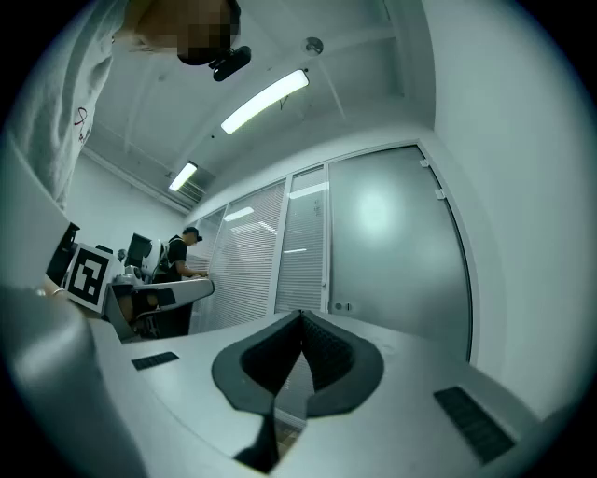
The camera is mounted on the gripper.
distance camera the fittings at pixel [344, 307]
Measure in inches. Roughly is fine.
31 inches

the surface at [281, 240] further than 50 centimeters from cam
Yes

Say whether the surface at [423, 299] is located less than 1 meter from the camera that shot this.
Yes

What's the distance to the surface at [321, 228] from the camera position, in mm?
1075 millimeters

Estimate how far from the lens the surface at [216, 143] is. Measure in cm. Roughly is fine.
237 centimeters

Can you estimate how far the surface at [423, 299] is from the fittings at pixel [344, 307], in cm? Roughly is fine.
46 centimeters

